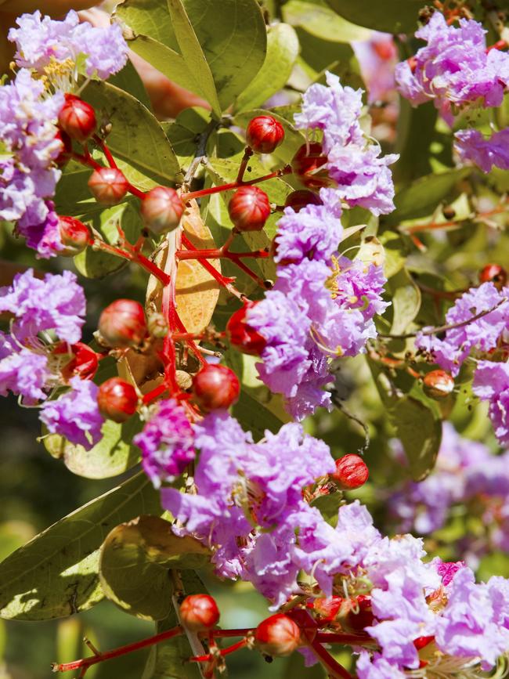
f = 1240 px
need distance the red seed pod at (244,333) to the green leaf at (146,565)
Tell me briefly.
Best guess: 0.044 metres.
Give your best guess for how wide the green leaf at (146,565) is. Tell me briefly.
About 0.015 metres, judging by the image.
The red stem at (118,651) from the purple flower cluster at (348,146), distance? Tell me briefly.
0.092 metres or so.
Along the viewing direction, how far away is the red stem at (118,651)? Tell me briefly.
Maybe 0.205 metres.
